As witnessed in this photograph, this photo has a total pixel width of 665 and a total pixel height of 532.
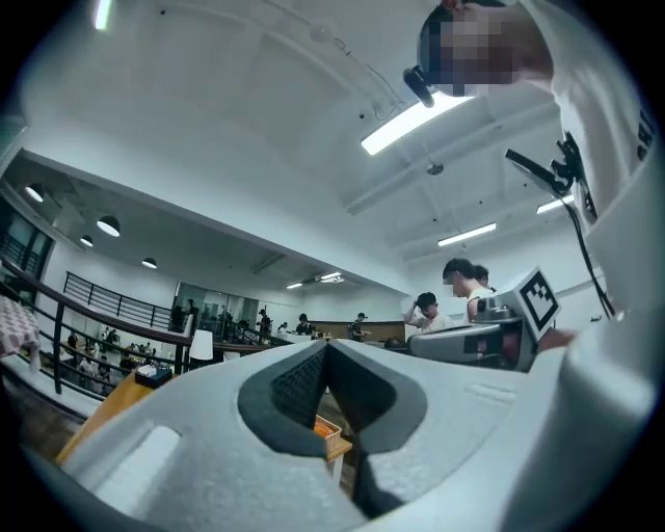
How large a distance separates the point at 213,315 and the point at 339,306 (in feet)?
16.09

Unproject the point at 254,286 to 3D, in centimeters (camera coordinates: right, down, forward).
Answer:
(-294.9, 86.8, 572.1)

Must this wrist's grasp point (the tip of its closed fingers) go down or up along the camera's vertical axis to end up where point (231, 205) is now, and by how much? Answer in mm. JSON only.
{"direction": "up", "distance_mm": 710}

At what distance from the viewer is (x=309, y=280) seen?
5775 millimetres

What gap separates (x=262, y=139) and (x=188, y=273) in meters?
5.03

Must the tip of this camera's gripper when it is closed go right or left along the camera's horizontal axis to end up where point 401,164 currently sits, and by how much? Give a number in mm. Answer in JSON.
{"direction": "right", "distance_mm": 1199}

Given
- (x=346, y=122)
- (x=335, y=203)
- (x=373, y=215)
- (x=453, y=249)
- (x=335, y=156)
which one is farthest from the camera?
(x=453, y=249)

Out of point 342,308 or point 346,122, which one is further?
point 342,308

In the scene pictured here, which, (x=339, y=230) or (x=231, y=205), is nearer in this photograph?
(x=231, y=205)

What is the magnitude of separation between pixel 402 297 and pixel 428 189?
310.6 centimetres

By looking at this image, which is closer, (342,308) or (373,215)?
(373,215)

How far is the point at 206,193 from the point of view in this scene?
134.1 centimetres

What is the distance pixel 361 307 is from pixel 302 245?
4.08 meters

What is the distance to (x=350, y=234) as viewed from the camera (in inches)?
115.62

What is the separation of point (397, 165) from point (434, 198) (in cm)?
104.6

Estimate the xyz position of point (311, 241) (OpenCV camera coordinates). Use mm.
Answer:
(-267, -319, 2202)

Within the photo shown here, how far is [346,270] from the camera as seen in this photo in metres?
2.55

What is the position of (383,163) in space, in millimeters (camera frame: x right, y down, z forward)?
(904, -1687, 2296)

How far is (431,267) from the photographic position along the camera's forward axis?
4.08 m

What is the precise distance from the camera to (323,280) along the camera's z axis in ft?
17.92

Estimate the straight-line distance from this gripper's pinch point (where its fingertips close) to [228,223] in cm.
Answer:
178.8

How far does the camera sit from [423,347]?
145 millimetres

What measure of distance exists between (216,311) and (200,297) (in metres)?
0.83

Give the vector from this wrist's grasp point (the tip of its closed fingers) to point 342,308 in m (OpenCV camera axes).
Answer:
(0.455, 1.608, 5.643)

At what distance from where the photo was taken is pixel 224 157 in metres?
1.55

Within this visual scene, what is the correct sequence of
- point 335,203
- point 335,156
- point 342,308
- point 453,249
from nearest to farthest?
1. point 335,156
2. point 335,203
3. point 453,249
4. point 342,308

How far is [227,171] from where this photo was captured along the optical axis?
1549mm
